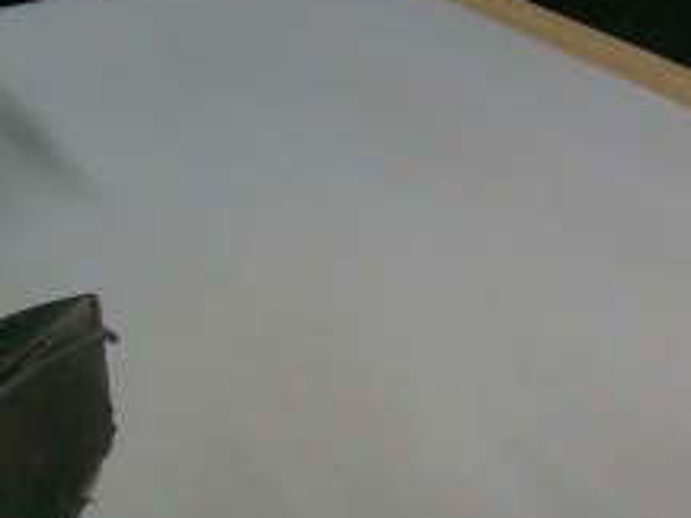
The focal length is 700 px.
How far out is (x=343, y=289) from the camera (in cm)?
30.4

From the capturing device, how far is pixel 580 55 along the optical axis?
1.682 ft

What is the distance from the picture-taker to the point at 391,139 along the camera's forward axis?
0.400 meters

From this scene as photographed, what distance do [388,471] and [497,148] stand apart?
0.221 m

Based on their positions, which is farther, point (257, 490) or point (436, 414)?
point (436, 414)

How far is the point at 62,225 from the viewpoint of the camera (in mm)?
336

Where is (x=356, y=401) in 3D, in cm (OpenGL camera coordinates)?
(0.4, -5.3, -25.7)

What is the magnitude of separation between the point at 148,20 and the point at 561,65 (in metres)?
0.298

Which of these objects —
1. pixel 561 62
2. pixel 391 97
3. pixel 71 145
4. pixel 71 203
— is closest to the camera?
pixel 71 203

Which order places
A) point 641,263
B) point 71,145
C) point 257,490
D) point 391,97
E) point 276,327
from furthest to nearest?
1. point 391,97
2. point 71,145
3. point 641,263
4. point 276,327
5. point 257,490

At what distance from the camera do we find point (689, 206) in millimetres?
355

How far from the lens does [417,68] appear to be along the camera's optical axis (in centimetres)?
46.8

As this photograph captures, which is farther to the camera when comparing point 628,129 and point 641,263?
point 628,129

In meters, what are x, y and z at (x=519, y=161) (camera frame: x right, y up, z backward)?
(0.097, 0.054, -0.384)

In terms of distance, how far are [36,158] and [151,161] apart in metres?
0.061

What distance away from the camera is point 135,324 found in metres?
0.287

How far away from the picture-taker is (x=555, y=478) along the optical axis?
233mm

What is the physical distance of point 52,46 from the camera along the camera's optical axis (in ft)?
1.587

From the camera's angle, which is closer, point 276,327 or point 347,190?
point 276,327

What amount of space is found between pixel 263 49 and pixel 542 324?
0.296 metres

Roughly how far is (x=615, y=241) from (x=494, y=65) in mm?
189

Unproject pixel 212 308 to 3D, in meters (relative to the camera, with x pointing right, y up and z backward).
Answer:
(-0.055, -0.021, -0.294)

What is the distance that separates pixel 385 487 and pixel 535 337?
9.5cm
